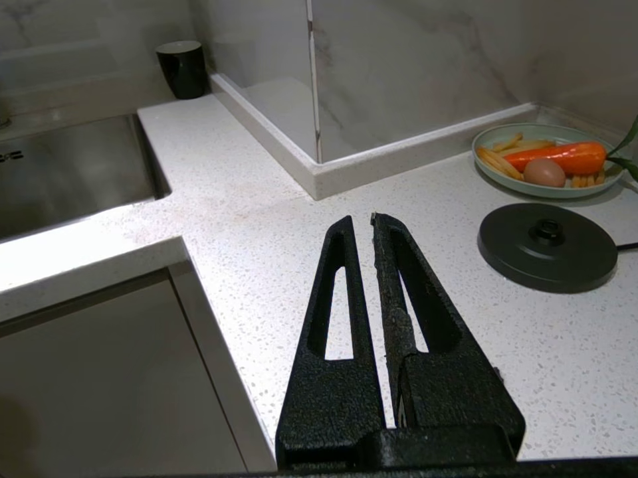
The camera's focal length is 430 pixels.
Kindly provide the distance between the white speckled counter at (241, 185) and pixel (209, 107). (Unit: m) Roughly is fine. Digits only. 0.32
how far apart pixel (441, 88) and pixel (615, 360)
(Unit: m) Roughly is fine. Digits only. 0.39
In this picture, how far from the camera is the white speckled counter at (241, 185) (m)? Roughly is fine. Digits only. 0.60
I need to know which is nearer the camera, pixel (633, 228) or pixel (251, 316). pixel (251, 316)
